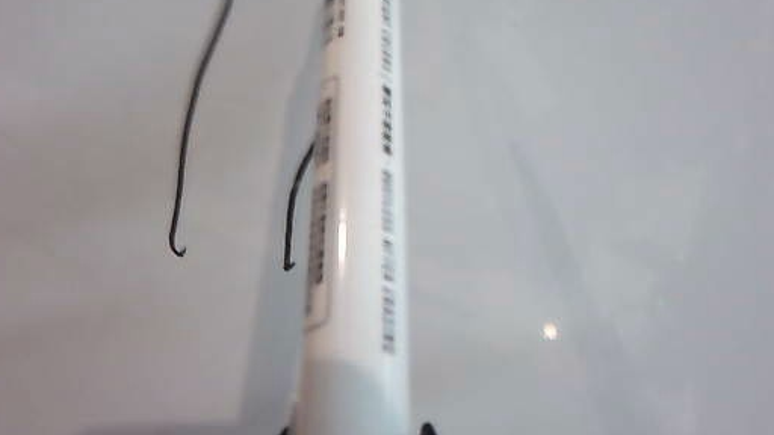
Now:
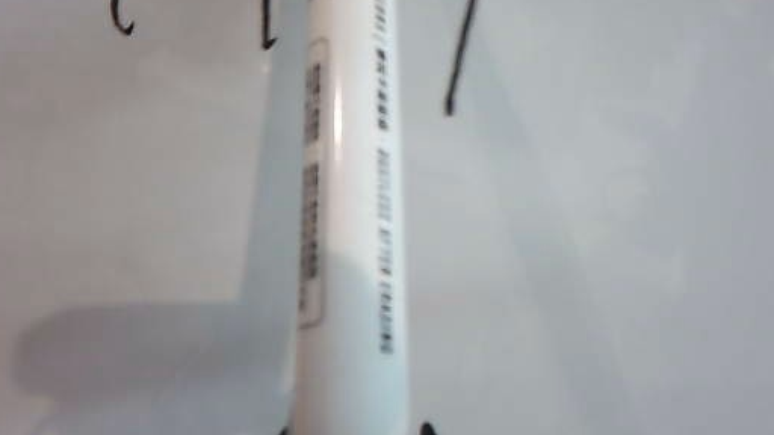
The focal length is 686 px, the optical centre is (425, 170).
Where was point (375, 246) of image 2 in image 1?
moved
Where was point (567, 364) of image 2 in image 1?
out of view
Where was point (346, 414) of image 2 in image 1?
moved
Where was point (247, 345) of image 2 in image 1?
out of view
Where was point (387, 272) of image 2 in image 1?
moved
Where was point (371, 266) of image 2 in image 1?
moved
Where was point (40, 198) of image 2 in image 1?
[96, 380]
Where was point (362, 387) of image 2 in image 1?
moved
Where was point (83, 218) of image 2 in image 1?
[130, 397]
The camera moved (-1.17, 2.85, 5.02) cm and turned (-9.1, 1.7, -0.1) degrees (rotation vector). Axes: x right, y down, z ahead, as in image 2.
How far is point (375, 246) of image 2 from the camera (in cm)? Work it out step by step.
In image 1: it moved, so can't triangulate
Depth ≈ 9.5 cm
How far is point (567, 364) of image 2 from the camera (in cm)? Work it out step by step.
In image 1: out of view, so can't triangulate
Depth ≈ 20.1 cm
